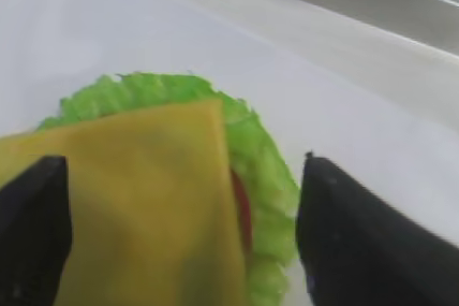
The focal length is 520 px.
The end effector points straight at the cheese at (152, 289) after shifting 0.9 centimetres to the left and 4.9 centimetres down.
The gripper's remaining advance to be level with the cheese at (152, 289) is 2.3 centimetres.
